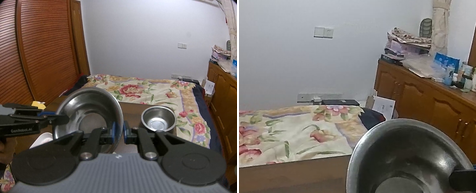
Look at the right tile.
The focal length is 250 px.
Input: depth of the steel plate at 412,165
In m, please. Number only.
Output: 0.207
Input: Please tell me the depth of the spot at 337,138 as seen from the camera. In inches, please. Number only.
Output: 47.2
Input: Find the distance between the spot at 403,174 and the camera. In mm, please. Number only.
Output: 204
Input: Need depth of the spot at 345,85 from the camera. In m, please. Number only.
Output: 2.352
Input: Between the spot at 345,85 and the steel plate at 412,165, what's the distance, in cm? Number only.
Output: 215.7
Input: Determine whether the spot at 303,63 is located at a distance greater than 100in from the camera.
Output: no
